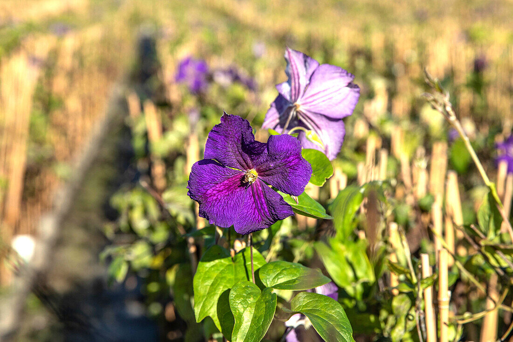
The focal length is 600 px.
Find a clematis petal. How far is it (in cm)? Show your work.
Location: (217, 191)
Edges: (200, 160), (232, 223)
Size in the image = sqrt((232 - 200)^2 + (223 - 160)^2) = 71 px
Real size ≈ 5.8 cm
Depth = focal length * real size / size in the image = 600 * 5.8 / 71 = 49.0 cm
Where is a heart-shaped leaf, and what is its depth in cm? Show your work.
Location: (220, 282)
Edges: (200, 321), (245, 248)
Size in the image = sqrt((245 - 200)^2 + (321 - 248)^2) = 86 px
Real size ≈ 7.5 cm
Depth = focal length * real size / size in the image = 600 * 7.5 / 86 = 52.3 cm
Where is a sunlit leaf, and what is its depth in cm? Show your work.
Location: (291, 276)
Edges: (259, 273), (329, 280)
Size in the image = sqrt((329 - 259)^2 + (280 - 273)^2) = 70 px
Real size ≈ 6.0 cm
Depth = focal length * real size / size in the image = 600 * 6.0 / 70 = 51.4 cm
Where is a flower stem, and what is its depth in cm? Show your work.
Location: (252, 256)
Edges: (250, 233), (253, 283)
Size in the image = sqrt((253 - 250)^2 + (283 - 233)^2) = 50 px
Real size ≈ 4.3 cm
Depth = focal length * real size / size in the image = 600 * 4.3 / 50 = 51.6 cm
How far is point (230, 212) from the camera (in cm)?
48.6
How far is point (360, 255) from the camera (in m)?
0.667
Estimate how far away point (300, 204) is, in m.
0.483
